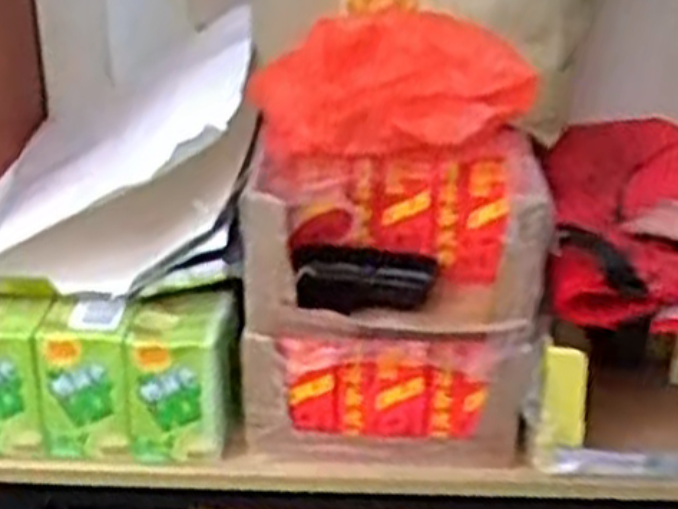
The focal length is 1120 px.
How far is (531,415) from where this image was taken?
835 millimetres

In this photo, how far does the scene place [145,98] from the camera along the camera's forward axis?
3.326ft

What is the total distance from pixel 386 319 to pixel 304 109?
0.179m

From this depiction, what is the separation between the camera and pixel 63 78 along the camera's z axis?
3.535 feet

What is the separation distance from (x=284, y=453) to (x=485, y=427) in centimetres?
15.4

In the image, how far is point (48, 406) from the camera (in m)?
0.838

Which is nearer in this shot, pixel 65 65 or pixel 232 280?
pixel 232 280

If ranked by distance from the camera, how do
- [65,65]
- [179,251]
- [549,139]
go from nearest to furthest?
[179,251]
[549,139]
[65,65]

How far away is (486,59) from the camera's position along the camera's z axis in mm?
776

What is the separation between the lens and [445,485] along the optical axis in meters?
0.857

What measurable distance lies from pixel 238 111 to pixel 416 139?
0.137 meters

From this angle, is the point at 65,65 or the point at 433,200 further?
the point at 65,65

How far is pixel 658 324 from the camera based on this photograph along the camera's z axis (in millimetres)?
821

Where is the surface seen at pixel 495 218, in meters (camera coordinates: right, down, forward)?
(0.116, -0.027, 0.833)

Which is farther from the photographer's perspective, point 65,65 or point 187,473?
point 65,65

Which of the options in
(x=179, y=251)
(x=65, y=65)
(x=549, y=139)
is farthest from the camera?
(x=65, y=65)

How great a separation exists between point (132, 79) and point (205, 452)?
38.2cm

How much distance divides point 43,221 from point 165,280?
99 millimetres

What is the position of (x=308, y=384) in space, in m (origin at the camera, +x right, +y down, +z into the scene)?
(-0.022, 0.097, 0.835)

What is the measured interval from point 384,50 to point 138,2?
0.298m

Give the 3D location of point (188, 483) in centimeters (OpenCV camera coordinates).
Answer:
(-11.5, 17.5, 86.2)

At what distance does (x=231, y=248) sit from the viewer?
815mm

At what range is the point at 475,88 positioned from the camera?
2.714 feet
